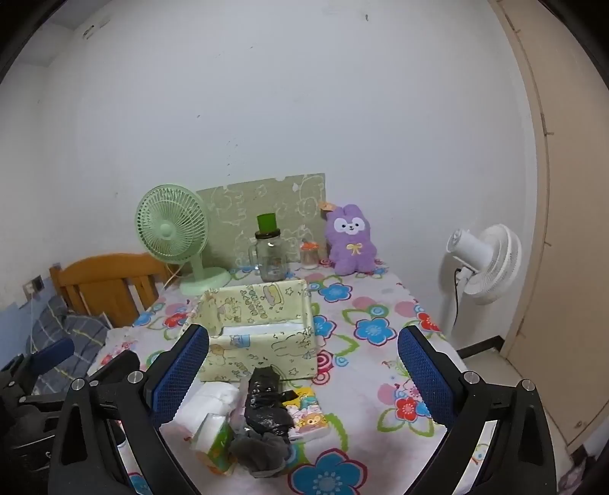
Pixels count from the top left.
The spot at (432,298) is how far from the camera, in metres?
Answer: The spot at (432,298) sits about 0.861 m away.
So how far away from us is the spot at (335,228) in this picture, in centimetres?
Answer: It's roughly 66.4 cm from the lens.
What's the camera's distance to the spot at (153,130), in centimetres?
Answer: It's about 60.1 cm away.
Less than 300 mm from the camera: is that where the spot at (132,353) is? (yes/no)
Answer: Yes.
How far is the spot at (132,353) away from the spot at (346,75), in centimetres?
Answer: Around 83.3 cm.
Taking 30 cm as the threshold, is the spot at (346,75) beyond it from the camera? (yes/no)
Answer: Yes.
